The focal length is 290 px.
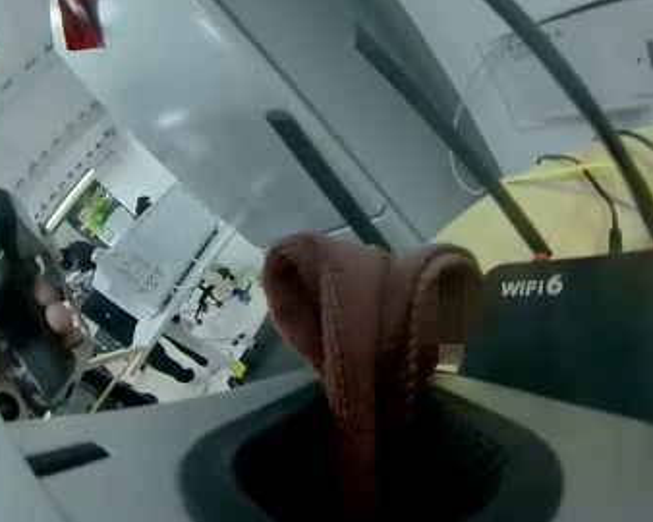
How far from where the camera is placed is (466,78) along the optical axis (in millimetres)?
467

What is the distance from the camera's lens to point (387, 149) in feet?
1.78

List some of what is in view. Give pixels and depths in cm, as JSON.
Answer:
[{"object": "brown cloth", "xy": [360, 316], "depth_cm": 8.2}]

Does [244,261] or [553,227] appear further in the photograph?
[244,261]

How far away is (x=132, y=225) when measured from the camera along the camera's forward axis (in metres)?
0.92

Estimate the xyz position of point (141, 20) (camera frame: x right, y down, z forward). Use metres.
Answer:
(-0.322, -0.374, 0.349)

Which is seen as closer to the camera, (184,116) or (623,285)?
(623,285)

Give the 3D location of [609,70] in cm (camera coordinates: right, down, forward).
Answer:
(43.7, -29.0, 26.1)

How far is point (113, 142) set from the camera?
4.26 metres

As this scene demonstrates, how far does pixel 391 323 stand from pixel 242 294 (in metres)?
3.09

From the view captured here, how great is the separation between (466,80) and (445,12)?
0.14m

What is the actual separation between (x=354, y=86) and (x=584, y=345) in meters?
0.56

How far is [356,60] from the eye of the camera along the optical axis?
0.51 meters

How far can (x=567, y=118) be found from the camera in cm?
39.1

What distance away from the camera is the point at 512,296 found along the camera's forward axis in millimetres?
160

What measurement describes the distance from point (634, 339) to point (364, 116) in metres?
0.53

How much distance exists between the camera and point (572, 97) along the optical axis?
3.49 inches

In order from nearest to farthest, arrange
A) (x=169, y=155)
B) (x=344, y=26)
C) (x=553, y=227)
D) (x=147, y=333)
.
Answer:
(x=553, y=227) < (x=344, y=26) < (x=169, y=155) < (x=147, y=333)
